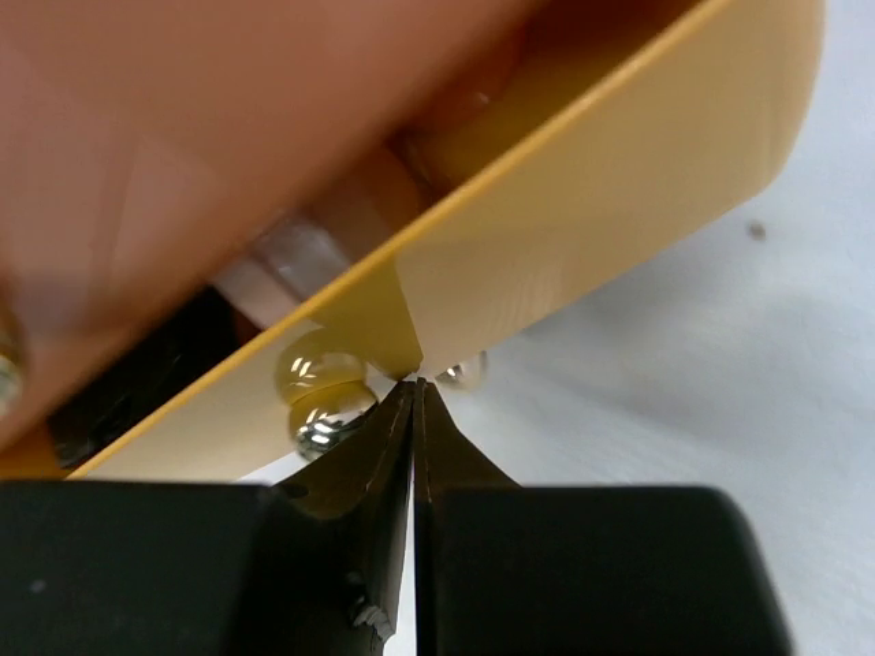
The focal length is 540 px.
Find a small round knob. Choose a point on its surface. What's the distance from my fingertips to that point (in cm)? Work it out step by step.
Where the fingertips would meet: pixel (415, 396), depth ≈ 14.9 cm
Small round knob: pixel (326, 416), depth ≈ 13.1 cm
Ahead = object depth − fingertip depth = 13.1 − 14.9 = -1.8 cm
Right of the fingertips ≈ -2.1 cm
Down from the fingertips ≈ 0.3 cm
Straight-line distance = √(ahead² + right² + down²) = √((-1.8)² + (-2.1)² + 0.3²) = 2.8 cm
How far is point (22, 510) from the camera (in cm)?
3.2
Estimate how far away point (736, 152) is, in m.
0.107
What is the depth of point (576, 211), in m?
0.106
